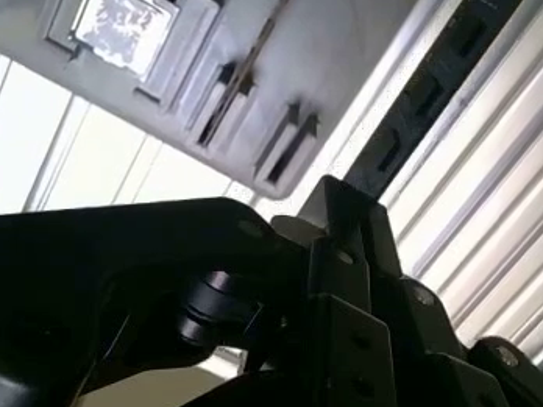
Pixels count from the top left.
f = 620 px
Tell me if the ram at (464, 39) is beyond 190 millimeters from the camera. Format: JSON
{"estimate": false}
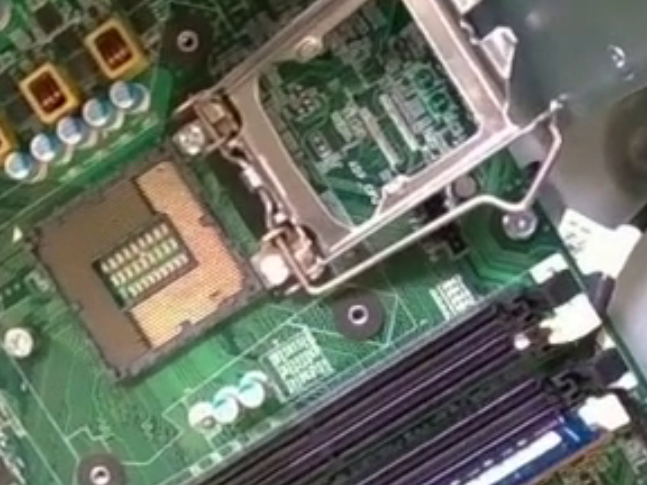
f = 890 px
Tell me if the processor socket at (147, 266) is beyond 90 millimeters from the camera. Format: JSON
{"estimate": true}
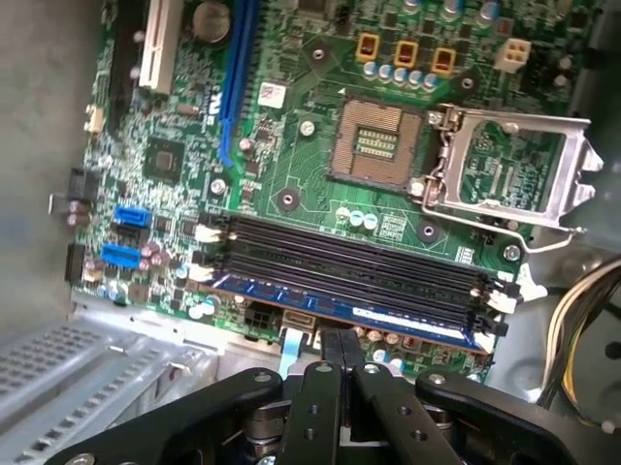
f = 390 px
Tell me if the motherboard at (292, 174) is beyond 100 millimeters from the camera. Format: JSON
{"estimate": true}
